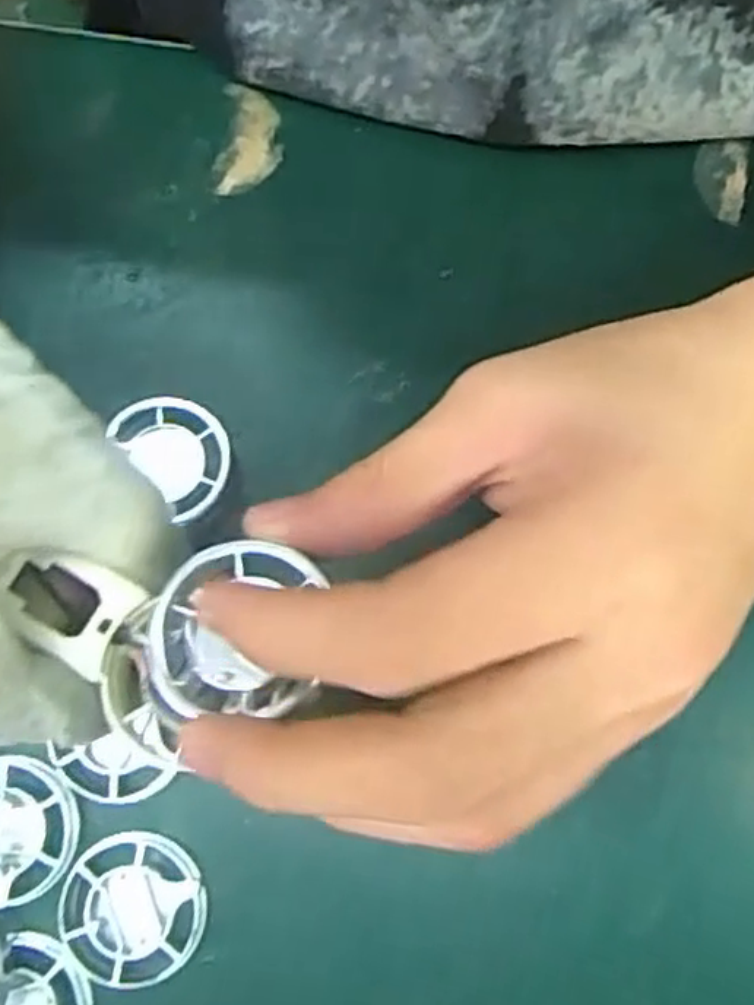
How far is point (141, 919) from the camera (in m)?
0.26
